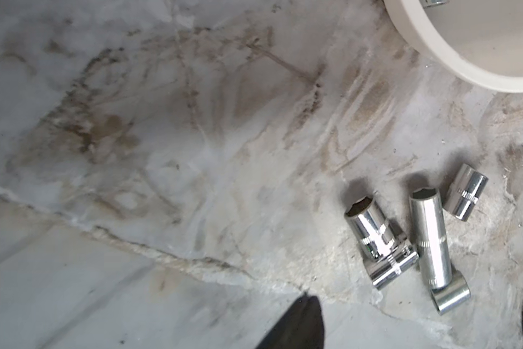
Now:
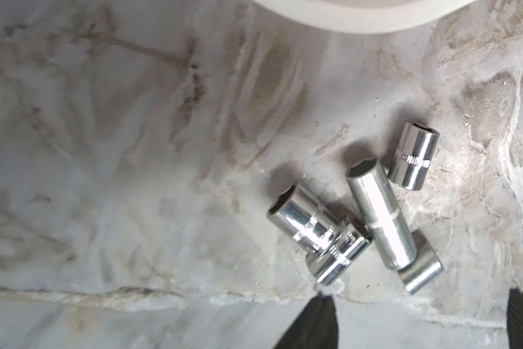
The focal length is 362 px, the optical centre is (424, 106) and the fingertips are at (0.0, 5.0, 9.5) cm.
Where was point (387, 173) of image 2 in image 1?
[441, 202]
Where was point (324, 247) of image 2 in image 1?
[385, 254]
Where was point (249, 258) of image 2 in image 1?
[314, 254]
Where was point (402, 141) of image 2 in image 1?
[458, 178]
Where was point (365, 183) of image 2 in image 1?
[425, 206]
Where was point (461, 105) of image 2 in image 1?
[503, 160]
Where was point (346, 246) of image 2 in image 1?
[402, 257]
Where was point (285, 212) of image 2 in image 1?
[364, 216]
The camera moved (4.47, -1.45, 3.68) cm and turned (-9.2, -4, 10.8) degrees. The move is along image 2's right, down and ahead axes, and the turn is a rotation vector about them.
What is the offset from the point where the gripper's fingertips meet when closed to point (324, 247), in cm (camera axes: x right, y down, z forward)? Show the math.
Same point in image 1: (385, 254)
Lens distortion: small
Corrected for the turn = (385, 254) rotated by (9.2, 4, -10.8) degrees = (433, 192)
Parallax in x = 433 - 324 = 109 px
Pixels from centre = 433 - 424 = 9 px
Depth = (focal length * move right - pixels from centre * move ahead) / parallax = (362 * 4.47 - 9 * 3.68) / 109 = (1618.14 - 33.12) / 109 = 1585.02 / 109 = 14.5 cm
Right of the camera ≈ -4.0 cm
Down from the camera ≈ 5.3 cm
Offset = (right, down, depth) - fingertips = (-4.0, 5.3, 14.5) - (0.0, 5.0, 9.5) = (-4.0, 0.3, 5.0) cm
Between the fingers? no
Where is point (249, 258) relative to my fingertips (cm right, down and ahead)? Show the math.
Same point in image 1: (314, 254)
Lens distortion: small
Corrected for the turn = (314, 254) rotated by (9.2, 4, -10.8) degrees = (368, 203)
Parallax in x = 368 - 249 = 119 px
Pixels from centre = 368 - 424 = -56 px
Depth = (focal length * move right - pixels from centre * move ahead) / parallax = (362 * 4.47 - (-56) * 3.68) / 119 = (1618.14 - (-206.08)) / 119 = 1824.22 / 119 = 15.3 cm
Right of the camera ≈ -7.4 cm
Down from the camera ≈ 6.0 cm
Offset = (right, down, depth) - fingertips = (-7.4, 6.0, 15.3) - (0.0, 5.0, 9.5) = (-7.4, 1.0, 5.8) cm
Between the fingers? no
